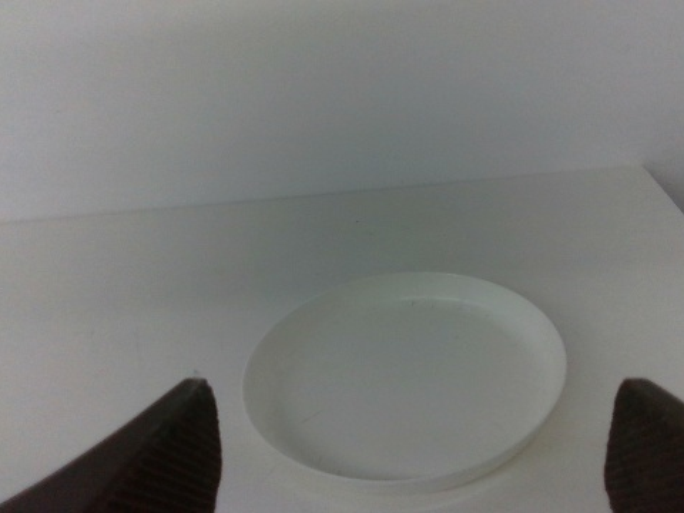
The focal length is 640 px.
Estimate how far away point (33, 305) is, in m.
0.504
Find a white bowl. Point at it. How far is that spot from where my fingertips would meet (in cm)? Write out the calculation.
Where the fingertips would meet: at (415, 427), depth ~ 11.9 cm
White bowl: at (405, 374), depth ~ 38.2 cm
Forward = object depth - fingertip depth = 38.2 - 11.9 = 26.3 cm
Right of the fingertips ~ 0.9 cm
Down from the fingertips ~ 3.9 cm
Straight-line distance = sqrt(forward**2 + right**2 + down**2) = sqrt(26.3**2 + 0.9**2 + 3.9**2) = 26.6 cm
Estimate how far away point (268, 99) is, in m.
0.606
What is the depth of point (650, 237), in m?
0.501
